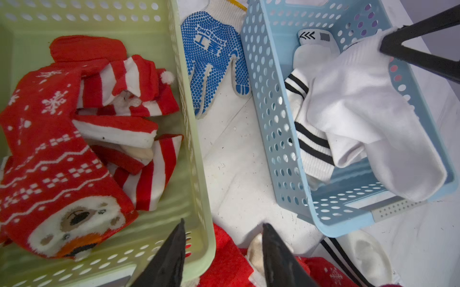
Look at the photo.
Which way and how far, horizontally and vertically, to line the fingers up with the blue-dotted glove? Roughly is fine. 20 millimetres to the left, 97 millimetres up
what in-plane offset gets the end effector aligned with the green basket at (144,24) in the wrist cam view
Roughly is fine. 116 millimetres to the left, 123 millimetres up
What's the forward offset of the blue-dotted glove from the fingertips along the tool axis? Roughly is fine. 230 millimetres
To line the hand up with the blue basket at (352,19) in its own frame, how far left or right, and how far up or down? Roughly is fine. 219 millimetres to the right, 139 millimetres up
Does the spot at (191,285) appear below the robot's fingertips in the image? Yes
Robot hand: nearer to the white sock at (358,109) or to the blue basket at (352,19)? The white sock
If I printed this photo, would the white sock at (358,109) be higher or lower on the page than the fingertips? Higher
